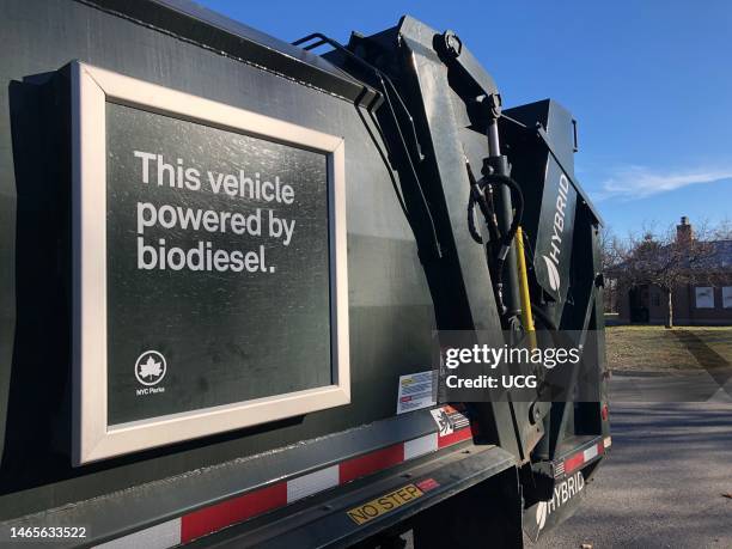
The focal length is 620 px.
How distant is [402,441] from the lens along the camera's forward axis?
234 cm

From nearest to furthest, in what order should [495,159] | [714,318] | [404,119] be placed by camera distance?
[404,119] < [495,159] < [714,318]

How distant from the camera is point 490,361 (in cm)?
274

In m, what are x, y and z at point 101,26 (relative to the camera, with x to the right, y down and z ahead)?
(-0.65, -0.61, 1.53)

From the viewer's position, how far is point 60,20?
1.45 m

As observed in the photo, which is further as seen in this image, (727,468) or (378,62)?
(727,468)

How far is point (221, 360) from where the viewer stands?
5.45ft

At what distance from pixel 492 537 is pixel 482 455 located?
1.41 feet

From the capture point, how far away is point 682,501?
5.09m

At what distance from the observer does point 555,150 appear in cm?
378

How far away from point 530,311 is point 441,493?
1193 mm

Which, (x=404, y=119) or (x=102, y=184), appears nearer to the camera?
(x=102, y=184)

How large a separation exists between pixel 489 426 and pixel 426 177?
1.12 metres

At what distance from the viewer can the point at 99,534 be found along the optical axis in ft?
4.52

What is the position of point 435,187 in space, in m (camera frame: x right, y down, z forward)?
(0.29, -0.36, 2.59)

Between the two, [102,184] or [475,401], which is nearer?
[102,184]

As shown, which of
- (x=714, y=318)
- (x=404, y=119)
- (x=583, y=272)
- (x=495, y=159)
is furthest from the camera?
(x=714, y=318)

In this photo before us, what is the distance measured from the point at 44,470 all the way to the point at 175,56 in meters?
1.09

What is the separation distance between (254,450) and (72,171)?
0.90 meters

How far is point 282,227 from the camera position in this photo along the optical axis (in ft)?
6.10

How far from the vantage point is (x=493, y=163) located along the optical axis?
3.07 meters

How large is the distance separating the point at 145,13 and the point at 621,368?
14.5 meters

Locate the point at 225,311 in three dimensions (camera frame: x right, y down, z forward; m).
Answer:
(-0.38, 0.10, 1.68)
